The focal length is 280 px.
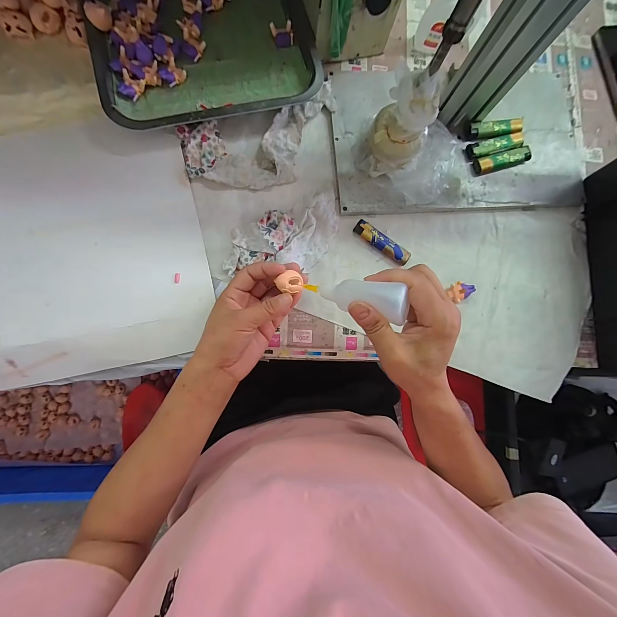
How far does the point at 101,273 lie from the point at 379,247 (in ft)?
1.086

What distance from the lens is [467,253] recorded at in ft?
1.246

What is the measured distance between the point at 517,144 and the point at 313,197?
292 mm

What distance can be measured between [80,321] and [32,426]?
2.466 ft

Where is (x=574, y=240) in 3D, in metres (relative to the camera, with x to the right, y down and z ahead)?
(0.372, -0.095, 0.395)

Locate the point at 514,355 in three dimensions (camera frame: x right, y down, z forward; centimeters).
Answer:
(27.2, 6.2, 37.2)

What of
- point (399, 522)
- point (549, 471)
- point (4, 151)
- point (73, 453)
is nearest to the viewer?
point (399, 522)

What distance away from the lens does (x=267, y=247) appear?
13.30 inches

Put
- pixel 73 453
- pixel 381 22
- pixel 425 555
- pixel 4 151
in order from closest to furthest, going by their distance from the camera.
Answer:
pixel 425 555 < pixel 4 151 < pixel 381 22 < pixel 73 453

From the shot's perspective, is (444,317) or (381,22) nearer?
(444,317)

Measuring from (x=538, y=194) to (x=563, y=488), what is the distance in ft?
1.861

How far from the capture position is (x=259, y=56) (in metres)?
0.369

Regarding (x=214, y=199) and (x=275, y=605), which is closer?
(x=275, y=605)

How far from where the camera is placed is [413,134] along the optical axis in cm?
30.8

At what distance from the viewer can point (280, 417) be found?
0.394 metres

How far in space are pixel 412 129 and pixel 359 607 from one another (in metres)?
0.396

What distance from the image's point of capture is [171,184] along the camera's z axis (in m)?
0.349

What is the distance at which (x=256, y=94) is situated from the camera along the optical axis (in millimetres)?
358

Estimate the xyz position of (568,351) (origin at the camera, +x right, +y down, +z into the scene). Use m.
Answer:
(0.348, 0.058, 0.378)

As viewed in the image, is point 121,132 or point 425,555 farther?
point 121,132

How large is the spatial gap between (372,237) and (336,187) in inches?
3.18

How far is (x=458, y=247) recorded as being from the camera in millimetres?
380

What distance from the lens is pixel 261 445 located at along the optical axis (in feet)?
1.093
